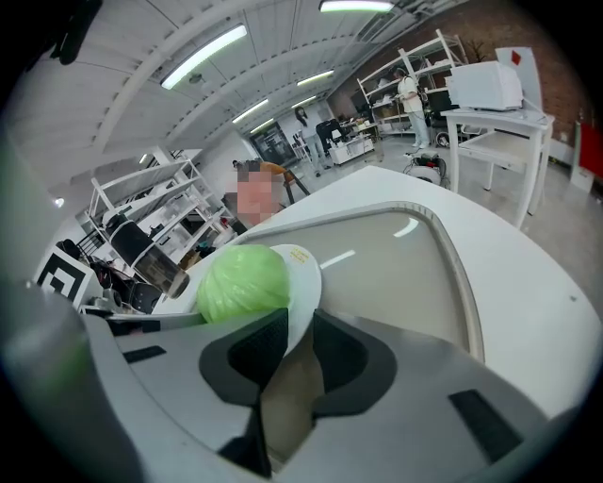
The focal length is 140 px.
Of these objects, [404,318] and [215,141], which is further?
[215,141]

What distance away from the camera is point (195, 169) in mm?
2349

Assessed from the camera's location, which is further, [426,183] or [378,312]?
[426,183]

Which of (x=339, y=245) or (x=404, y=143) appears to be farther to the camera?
(x=404, y=143)

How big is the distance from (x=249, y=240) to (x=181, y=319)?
0.214m

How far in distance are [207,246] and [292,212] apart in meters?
2.487

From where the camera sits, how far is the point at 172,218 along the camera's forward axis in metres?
1.679

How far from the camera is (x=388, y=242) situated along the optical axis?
0.131m

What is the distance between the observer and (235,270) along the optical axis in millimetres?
117

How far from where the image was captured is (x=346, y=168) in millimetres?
2766

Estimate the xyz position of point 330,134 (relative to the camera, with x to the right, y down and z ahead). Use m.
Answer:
(0.995, -3.484, 4.072)

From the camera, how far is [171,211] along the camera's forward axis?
1.707 meters

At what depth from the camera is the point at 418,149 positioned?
1905 mm

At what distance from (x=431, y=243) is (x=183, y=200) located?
2.748 metres

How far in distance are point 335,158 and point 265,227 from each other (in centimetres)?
337.3

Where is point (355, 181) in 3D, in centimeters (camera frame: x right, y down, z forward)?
(11.6, -12.0, 27.5)

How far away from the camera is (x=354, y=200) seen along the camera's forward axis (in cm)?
22.0
